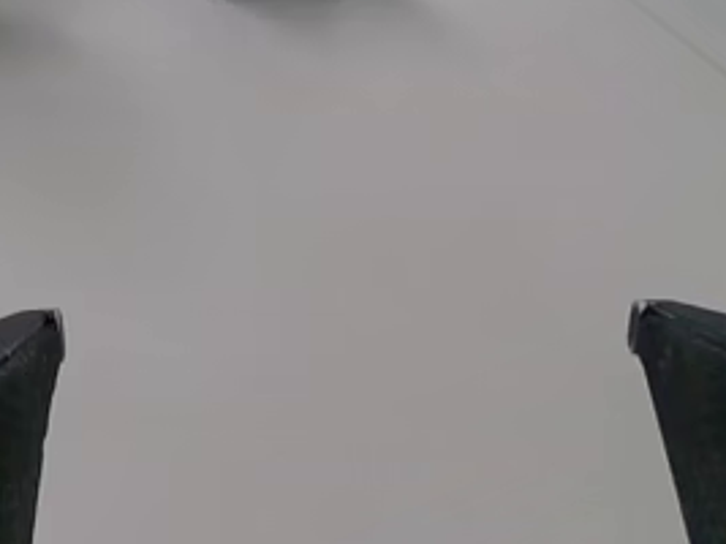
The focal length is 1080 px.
**checking depth order, the point at (672, 450) or the point at (425, 9) nearer the camera?
1: the point at (425, 9)
2: the point at (672, 450)**
2

**Measure the point at (672, 450) to the point at (178, 17), straight line.
1: 25 centimetres
2: 17 centimetres**
1

**Let me know the depth of the point at (142, 6).
1: 10 centimetres
2: 21 centimetres
3: 14 centimetres
4: 32 centimetres**
4

**What distance is the point at (178, 17) from the camera at?
1: 21 centimetres
2: 48 centimetres
3: 14 centimetres
4: 32 centimetres**
4

**Roughly how far is the point at (142, 6) from the point at (425, 9) in the actual scene?
1: 9 centimetres
2: 17 centimetres**
1

